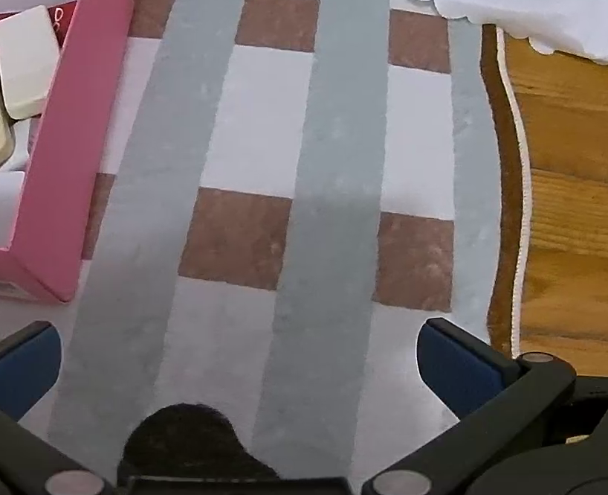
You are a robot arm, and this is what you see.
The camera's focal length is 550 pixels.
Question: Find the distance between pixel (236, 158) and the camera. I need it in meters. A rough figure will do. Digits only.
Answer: 0.40

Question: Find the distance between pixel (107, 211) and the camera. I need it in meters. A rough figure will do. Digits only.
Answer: 0.38

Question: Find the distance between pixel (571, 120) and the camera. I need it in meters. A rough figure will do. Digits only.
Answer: 0.44

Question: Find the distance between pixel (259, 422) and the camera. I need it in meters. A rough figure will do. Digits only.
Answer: 0.35

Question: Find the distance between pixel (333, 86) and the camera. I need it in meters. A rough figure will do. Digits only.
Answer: 0.43

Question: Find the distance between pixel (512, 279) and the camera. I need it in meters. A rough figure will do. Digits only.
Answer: 0.39

